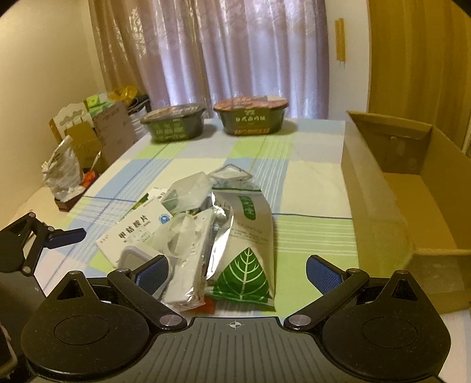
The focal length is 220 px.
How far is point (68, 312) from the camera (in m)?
0.05
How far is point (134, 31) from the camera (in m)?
1.17
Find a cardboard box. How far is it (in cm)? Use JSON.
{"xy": [408, 178], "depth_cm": 37.1}
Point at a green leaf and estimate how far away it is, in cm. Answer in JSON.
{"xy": [243, 281], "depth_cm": 23.8}
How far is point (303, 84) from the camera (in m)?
1.29
